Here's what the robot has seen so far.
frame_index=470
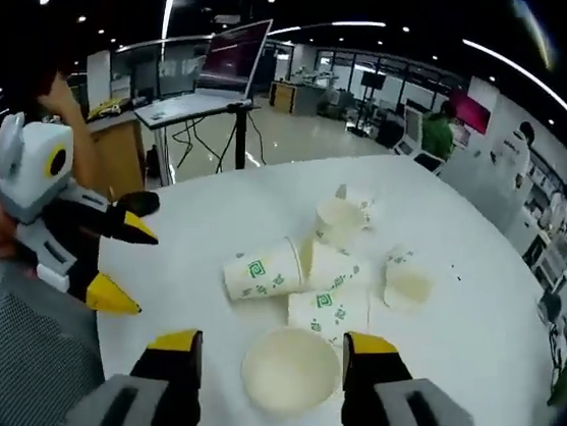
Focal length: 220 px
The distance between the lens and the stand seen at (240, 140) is 71.5 centimeters.
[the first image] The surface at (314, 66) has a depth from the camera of 462.4 centimeters.
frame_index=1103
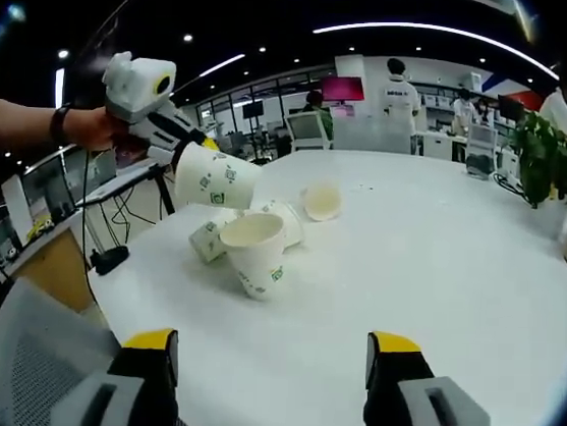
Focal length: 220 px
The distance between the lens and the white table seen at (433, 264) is 26.1 centimeters.
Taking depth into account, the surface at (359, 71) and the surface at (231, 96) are 332.4 centimeters apart.
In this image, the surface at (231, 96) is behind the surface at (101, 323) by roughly 488.4 centimeters.
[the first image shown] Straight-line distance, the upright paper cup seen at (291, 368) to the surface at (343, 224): 18.9 centimeters.
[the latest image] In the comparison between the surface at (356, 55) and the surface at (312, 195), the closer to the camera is the surface at (312, 195).
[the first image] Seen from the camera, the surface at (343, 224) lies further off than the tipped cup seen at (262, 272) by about 4.6 centimeters.
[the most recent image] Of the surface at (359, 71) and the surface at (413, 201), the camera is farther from the surface at (359, 71).
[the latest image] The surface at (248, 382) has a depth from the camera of 15.3 centimeters.
